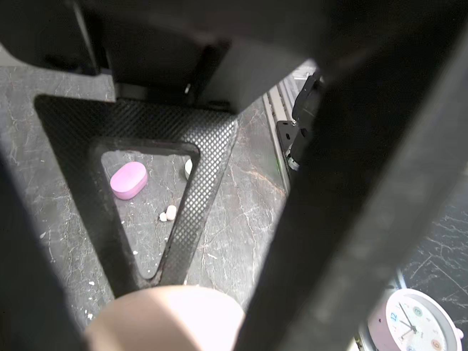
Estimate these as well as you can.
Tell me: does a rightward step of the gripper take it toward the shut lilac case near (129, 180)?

Nope.

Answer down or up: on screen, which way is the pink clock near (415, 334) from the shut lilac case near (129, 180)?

Down.

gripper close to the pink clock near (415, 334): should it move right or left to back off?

Left.

